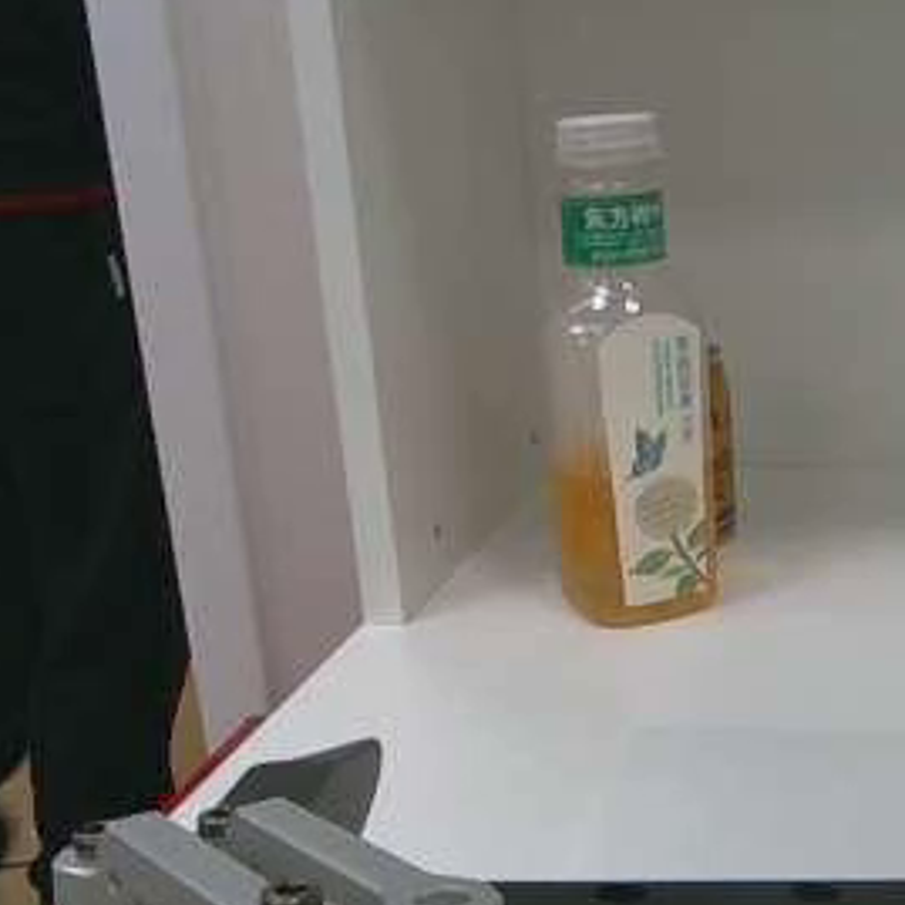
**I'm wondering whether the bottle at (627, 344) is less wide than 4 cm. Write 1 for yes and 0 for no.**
0

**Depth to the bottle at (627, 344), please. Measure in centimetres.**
51.4

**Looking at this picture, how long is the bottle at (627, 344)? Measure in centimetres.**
20.2

